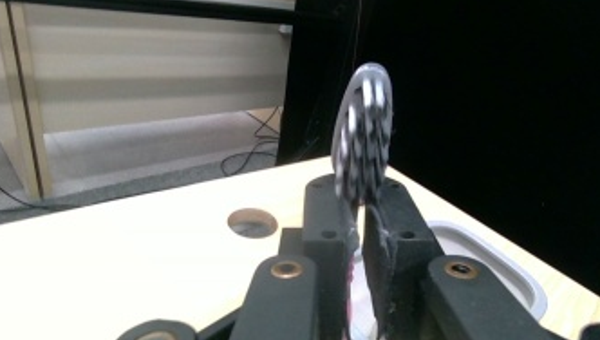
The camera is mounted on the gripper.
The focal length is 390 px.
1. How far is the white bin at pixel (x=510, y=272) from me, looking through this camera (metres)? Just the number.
0.205
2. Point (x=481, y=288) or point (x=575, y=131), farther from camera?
point (x=575, y=131)
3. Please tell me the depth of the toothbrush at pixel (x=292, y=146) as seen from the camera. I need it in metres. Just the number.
Not in the image.
